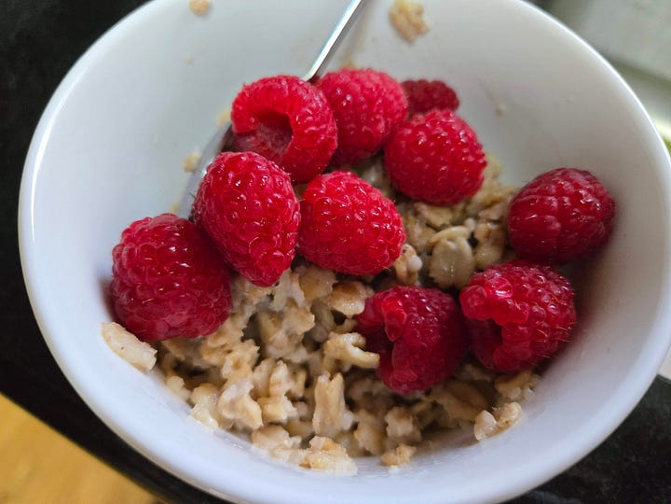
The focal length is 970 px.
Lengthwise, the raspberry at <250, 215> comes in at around 23 millimetres.
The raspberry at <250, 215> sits 159 millimetres from the camera.
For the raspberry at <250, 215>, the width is 16 millimetres.
